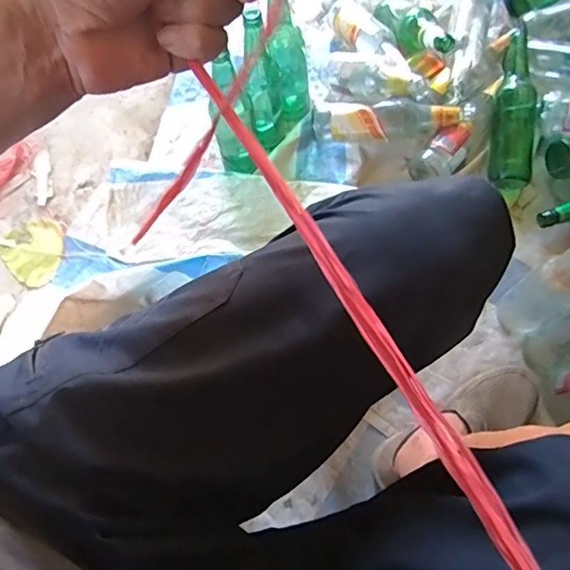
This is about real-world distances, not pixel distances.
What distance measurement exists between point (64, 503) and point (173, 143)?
0.773 meters

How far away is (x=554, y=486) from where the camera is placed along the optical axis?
0.881 ft

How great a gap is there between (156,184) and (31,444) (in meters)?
0.651

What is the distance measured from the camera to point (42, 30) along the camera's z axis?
0.252m

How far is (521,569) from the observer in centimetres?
20.3

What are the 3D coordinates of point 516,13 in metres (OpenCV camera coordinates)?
(0.477, -0.559, 1.060)

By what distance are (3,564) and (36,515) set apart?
27 millimetres

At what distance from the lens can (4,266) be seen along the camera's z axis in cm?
88.5

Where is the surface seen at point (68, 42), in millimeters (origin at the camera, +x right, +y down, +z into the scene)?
(-109, -121, 258)

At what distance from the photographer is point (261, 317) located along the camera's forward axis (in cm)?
29.5

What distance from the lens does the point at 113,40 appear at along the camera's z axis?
0.270 m

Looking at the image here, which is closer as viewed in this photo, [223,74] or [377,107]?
[223,74]

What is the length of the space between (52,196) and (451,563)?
0.878 m

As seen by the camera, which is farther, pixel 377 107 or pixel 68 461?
pixel 377 107

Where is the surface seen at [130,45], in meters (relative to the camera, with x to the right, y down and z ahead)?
(-0.084, -0.130, 0.280)

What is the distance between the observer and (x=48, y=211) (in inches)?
35.93

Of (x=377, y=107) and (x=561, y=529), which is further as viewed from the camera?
(x=377, y=107)

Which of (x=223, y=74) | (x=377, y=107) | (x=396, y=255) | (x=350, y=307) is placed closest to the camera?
(x=350, y=307)

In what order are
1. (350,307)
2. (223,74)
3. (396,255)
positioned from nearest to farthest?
(350,307) < (396,255) < (223,74)

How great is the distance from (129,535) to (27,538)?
0.199 feet

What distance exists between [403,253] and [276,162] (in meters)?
0.678

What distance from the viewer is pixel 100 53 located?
0.269m

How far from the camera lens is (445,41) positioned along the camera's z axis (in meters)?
0.826
